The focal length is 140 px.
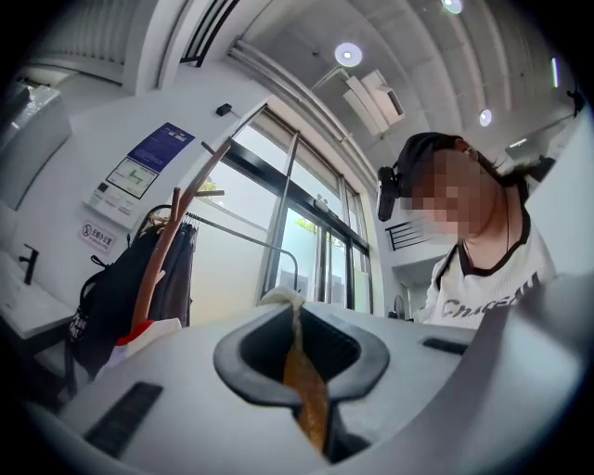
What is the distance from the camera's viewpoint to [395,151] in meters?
3.71

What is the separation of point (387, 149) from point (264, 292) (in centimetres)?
535.8

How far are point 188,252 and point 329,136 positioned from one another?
3611 mm

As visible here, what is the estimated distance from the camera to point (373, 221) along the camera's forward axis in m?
3.33

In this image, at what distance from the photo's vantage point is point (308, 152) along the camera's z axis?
301.3 cm

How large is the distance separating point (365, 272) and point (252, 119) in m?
3.68

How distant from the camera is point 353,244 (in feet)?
8.94

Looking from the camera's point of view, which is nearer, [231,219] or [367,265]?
[231,219]

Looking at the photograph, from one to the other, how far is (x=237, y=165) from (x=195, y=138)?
2.066 feet

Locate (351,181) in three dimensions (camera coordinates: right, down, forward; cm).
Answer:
(163.3, -146.8, 374.5)

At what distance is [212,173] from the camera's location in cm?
129.8

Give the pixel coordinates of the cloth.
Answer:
(305, 398)

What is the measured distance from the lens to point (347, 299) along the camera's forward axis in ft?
6.81

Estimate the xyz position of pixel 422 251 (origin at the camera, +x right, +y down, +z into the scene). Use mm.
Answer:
(3409, 533, 2932)

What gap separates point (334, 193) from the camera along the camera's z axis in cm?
316.9

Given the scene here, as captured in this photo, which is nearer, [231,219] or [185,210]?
[185,210]

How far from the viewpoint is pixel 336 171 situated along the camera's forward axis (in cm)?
354.4

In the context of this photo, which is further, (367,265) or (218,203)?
(367,265)
